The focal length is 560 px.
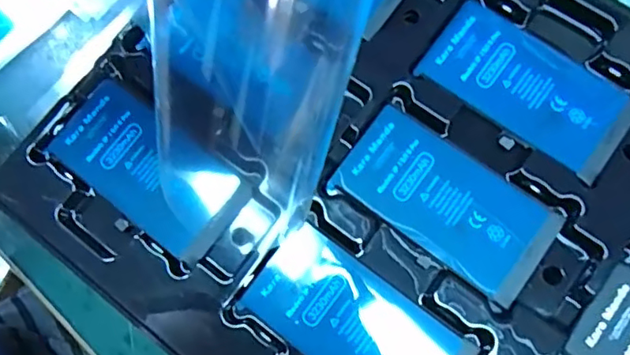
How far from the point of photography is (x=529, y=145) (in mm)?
240

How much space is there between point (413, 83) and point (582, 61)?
76 millimetres

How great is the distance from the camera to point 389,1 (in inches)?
10.07

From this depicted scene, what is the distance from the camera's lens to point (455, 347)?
0.736 ft

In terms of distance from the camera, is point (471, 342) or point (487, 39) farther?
point (487, 39)

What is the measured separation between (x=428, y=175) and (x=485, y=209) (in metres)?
0.03

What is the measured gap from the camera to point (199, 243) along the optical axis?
0.770 ft

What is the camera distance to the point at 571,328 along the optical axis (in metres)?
0.22

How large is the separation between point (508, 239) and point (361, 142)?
0.231ft

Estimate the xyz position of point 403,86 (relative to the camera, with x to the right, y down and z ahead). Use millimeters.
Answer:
(37, -39, 240)

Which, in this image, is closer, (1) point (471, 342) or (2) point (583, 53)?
(1) point (471, 342)

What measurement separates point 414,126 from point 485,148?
3.1 cm

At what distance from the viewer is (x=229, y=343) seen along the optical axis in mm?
221

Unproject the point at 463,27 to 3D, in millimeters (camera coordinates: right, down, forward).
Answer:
(65, -66, 251)

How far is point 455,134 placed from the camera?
0.799 feet

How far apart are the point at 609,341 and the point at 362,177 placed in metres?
0.11

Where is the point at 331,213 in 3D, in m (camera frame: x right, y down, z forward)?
(0.006, 0.015, 0.231)

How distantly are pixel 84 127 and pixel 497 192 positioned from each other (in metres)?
0.18

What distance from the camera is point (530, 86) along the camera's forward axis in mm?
245

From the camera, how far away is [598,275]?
0.23 metres
